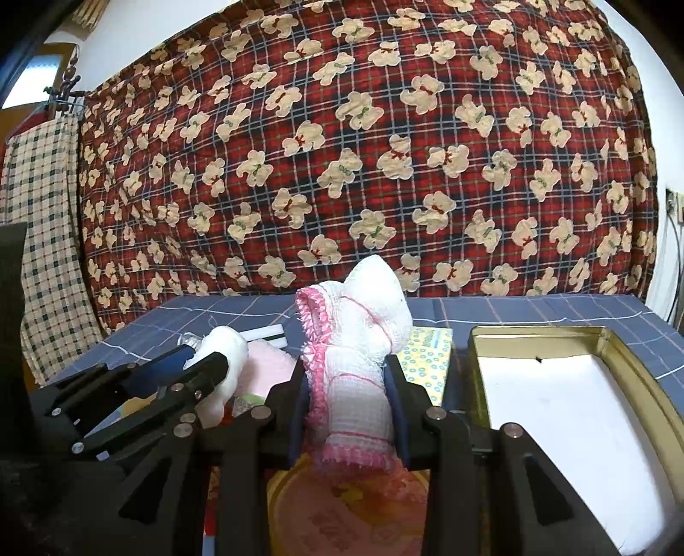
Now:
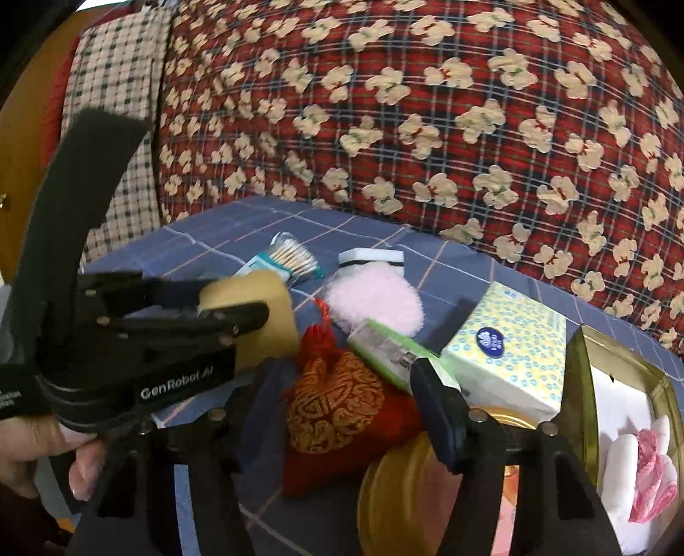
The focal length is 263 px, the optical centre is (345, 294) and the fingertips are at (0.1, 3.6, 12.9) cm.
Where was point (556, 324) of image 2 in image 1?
[435, 341]
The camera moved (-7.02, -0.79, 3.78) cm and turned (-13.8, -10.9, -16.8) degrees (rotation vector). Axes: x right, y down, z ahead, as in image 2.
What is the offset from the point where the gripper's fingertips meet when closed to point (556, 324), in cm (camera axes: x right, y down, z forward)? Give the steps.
Same point in image 1: (435, 341)
Lens distortion: too large to triangulate
Estimated depth ≈ 17.2 cm
Right of the camera ≈ 18.3 cm
Down from the camera ≈ 2.6 cm
From the fingertips = (right, down, depth) − fingertips = (18.3, 2.6, 17.2) − (0.1, 3.6, 12.9) = (18.2, -1.0, 4.3) cm
Between the fingers? no
